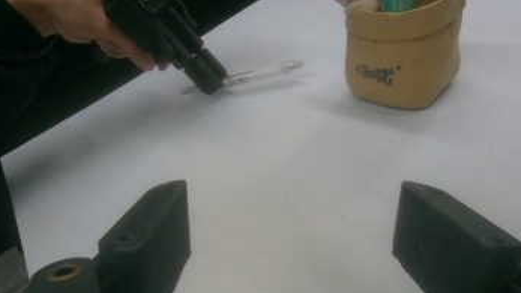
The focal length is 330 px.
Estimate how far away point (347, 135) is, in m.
0.257
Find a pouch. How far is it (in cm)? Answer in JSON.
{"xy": [401, 69], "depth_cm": 23.0}
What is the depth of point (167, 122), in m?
0.363
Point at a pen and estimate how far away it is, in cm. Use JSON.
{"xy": [260, 71], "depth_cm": 35.6}
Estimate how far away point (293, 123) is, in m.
0.290
